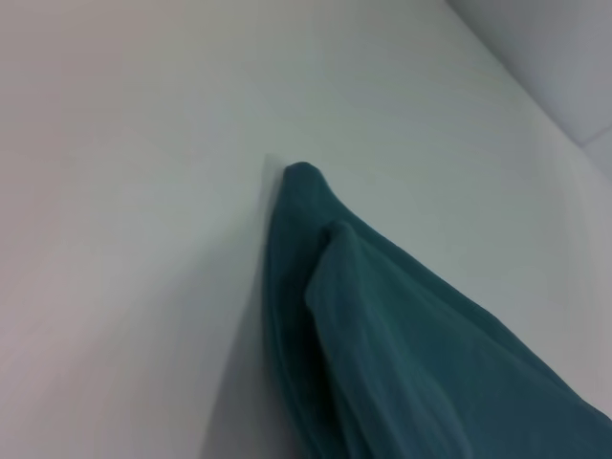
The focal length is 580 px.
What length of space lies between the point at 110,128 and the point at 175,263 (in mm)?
65

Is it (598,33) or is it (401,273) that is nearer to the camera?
(401,273)

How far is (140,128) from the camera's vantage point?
0.257 m

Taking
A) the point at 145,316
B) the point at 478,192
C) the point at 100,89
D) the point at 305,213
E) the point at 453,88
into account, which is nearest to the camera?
the point at 145,316

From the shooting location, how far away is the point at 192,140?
0.278 metres

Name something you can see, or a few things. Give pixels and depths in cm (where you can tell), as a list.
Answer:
- table (114, 239): 21.6 cm
- shirt (382, 335)

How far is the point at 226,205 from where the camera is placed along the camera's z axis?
0.271 metres

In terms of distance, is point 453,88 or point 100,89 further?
point 453,88

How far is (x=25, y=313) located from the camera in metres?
0.179

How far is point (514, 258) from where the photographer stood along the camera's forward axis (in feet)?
1.637

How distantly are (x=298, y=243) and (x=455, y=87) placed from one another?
1.428ft

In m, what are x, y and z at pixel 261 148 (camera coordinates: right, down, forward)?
(-0.021, -0.046, 0.317)

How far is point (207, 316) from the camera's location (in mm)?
227

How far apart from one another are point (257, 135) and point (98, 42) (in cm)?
9.3

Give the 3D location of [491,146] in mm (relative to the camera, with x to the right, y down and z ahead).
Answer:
(205, -93, 628)

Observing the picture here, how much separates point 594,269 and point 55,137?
60.9cm

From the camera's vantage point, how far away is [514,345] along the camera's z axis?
15.61 inches

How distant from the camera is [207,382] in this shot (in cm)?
21.1
